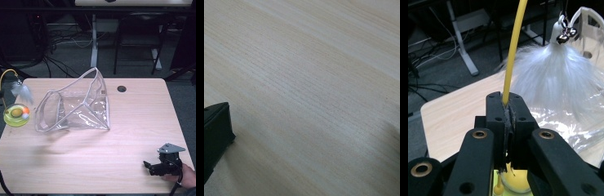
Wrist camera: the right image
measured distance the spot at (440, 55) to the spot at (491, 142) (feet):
6.9
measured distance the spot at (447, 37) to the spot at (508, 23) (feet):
3.4
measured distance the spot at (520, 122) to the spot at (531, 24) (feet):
7.2
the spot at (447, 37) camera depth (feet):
6.8
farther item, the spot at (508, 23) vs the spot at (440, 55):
spot at (440, 55)
